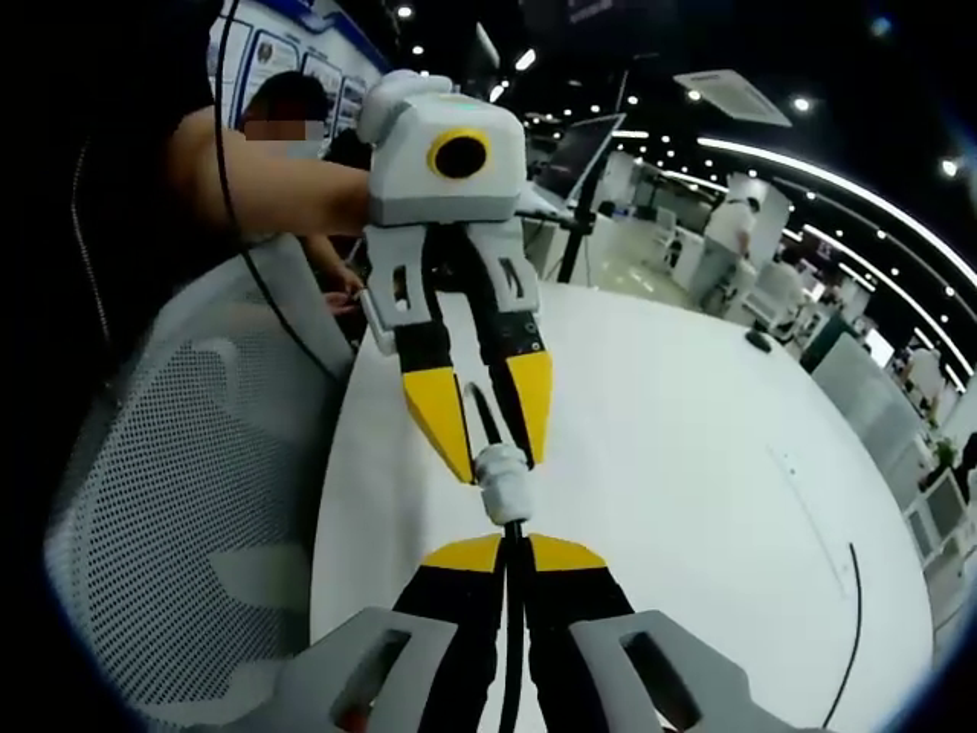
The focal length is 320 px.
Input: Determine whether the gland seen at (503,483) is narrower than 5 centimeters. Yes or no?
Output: yes
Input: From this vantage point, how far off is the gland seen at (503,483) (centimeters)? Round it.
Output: 12 centimeters, roughly.
